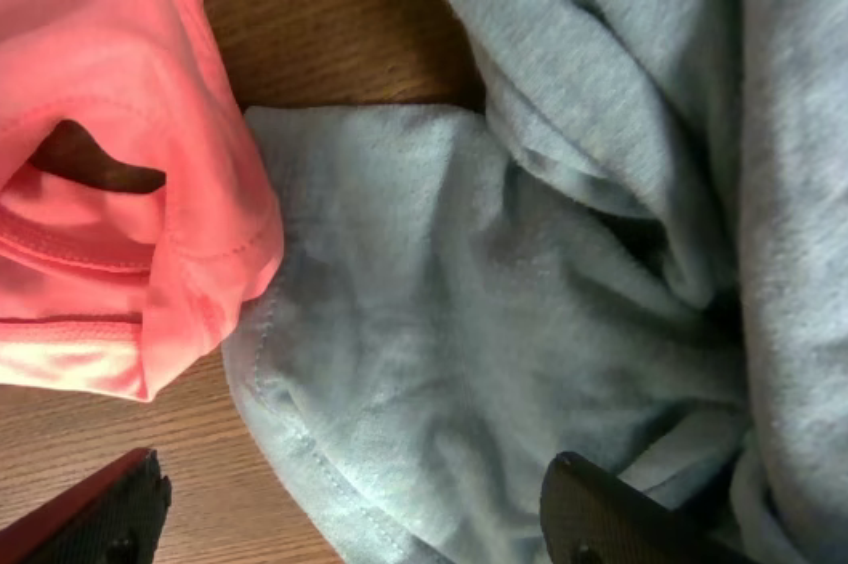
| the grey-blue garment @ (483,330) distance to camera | 0.120 metres |
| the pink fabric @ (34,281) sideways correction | Left 0.081 metres |
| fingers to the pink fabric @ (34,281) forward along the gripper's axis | 0.047 metres |
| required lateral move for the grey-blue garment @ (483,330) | Right |
